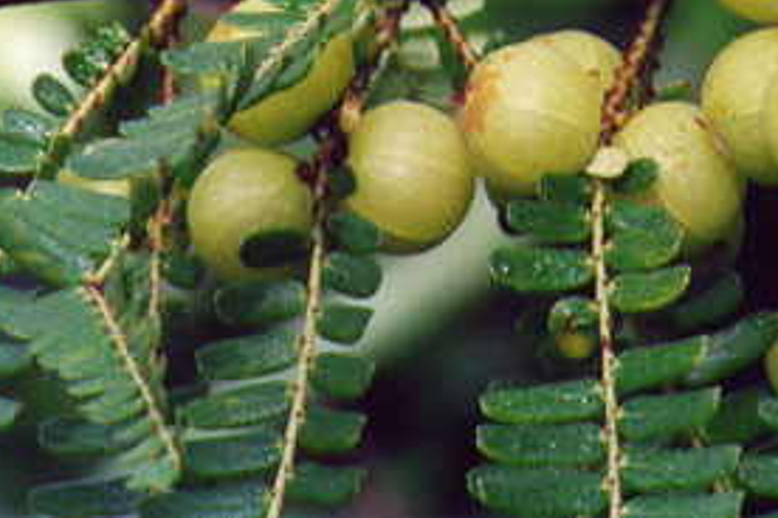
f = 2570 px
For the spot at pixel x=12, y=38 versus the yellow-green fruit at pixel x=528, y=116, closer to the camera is the yellow-green fruit at pixel x=528, y=116.
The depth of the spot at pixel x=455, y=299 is 48.1 cm.
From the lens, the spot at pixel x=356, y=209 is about 39.7 cm away.
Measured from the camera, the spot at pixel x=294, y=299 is 38.3 cm away.
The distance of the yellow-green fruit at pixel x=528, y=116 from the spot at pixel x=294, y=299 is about 4.4 cm.
